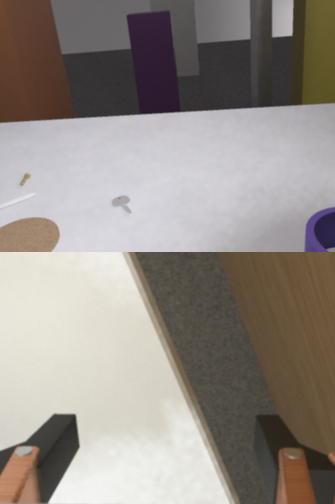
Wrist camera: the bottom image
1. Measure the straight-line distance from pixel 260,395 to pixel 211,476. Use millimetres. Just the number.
801
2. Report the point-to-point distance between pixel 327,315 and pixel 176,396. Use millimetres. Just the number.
210
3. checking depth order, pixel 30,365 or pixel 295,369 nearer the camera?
pixel 30,365
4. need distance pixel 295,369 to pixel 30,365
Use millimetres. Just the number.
436
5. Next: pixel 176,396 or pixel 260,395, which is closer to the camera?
pixel 176,396
